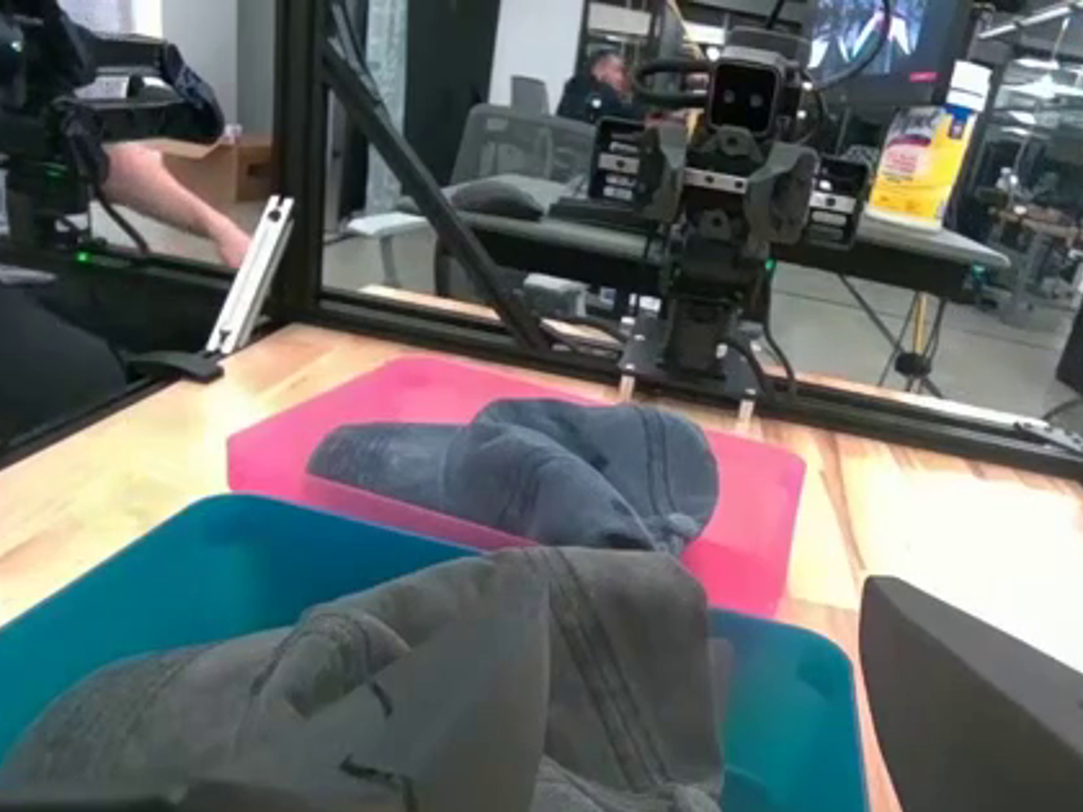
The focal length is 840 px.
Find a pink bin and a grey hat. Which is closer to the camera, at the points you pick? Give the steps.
Pink bin: pixel (439, 390), depth ≈ 50.5 cm
Grey hat: pixel (558, 473), depth ≈ 35.8 cm
Depths: 35.8 < 50.5
Closer to the camera: grey hat
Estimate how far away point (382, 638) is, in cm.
23.3
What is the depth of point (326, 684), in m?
0.211
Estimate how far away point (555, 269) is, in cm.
107.5
